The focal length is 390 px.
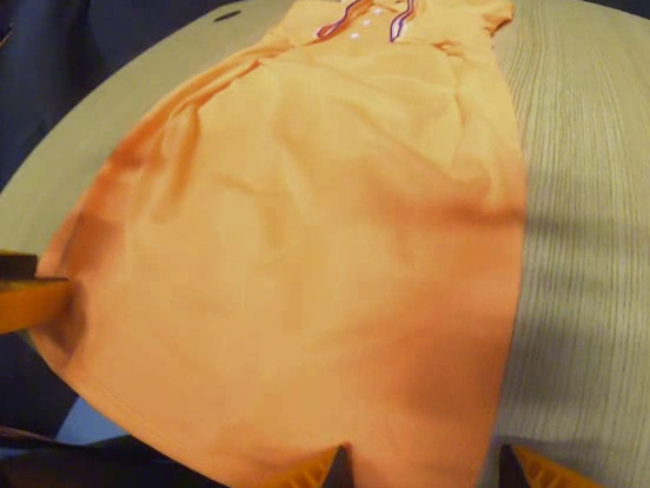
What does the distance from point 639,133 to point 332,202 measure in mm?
211

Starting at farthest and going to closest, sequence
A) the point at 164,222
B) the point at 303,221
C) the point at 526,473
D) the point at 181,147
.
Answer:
1. the point at 181,147
2. the point at 164,222
3. the point at 303,221
4. the point at 526,473

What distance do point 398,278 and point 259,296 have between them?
63mm

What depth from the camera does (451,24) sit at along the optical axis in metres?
0.297

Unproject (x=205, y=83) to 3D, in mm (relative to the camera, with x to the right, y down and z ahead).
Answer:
(-107, -154, 283)

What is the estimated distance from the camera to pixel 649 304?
0.121 metres

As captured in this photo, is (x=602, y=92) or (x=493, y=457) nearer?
(x=493, y=457)

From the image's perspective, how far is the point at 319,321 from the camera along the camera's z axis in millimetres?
155

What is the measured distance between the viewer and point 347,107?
8.95 inches

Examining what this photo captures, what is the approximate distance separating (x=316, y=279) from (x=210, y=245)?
65 millimetres

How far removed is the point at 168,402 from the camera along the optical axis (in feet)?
0.506

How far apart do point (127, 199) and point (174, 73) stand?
0.285 m

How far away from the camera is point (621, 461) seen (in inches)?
3.52

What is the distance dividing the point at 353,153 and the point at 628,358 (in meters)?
0.177

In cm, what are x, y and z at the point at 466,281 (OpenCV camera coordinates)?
(5.9, 1.7, 14.9)

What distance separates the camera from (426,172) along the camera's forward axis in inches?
7.29

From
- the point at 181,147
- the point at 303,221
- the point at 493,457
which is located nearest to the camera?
the point at 493,457

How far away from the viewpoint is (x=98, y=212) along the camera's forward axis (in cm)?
23.2

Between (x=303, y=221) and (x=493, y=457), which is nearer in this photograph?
(x=493, y=457)

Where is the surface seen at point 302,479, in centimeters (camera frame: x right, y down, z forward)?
(-1.3, 8.8, 10.5)

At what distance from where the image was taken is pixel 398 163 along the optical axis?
7.56 inches

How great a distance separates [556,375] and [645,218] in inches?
4.40

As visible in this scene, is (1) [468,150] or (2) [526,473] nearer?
(2) [526,473]
